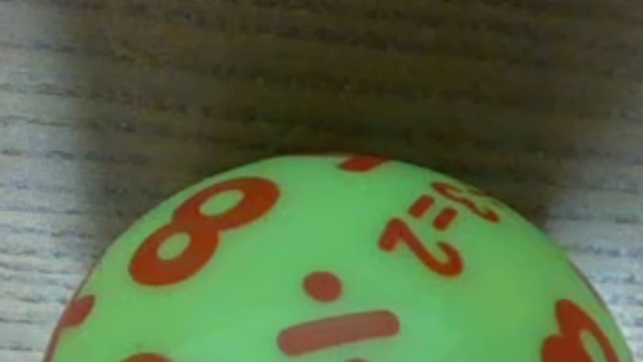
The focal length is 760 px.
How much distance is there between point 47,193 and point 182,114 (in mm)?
23

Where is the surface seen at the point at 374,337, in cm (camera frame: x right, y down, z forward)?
(0.4, 1.3, 6.1)

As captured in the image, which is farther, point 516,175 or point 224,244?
point 516,175

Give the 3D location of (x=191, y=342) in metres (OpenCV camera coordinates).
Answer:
(-0.011, 0.013, 0.062)

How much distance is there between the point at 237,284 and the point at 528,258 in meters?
0.028

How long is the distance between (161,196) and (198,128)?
0.45 inches

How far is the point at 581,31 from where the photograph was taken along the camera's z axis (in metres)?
0.092

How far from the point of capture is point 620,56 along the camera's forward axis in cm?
9.3

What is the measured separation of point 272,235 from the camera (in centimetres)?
6.8

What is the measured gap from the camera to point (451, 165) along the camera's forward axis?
10.0 centimetres

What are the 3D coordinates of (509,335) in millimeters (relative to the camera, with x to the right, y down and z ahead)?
(16, 13, 64)

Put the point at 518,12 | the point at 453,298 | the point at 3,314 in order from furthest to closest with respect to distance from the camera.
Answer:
the point at 3,314
the point at 518,12
the point at 453,298

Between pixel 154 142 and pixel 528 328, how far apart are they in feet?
0.183

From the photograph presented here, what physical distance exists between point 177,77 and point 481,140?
0.040 meters

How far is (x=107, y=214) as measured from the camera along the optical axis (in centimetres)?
10.5

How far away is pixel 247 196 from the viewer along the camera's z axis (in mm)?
74

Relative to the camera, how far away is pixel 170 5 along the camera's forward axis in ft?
0.304

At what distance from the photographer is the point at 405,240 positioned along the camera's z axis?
6.8 centimetres

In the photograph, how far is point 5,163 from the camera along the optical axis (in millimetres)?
102

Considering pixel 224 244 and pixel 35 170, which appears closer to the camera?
pixel 224 244

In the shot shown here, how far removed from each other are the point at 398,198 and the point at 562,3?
0.036 m

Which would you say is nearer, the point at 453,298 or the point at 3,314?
the point at 453,298

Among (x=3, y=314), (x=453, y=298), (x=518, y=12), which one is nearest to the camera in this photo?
(x=453, y=298)
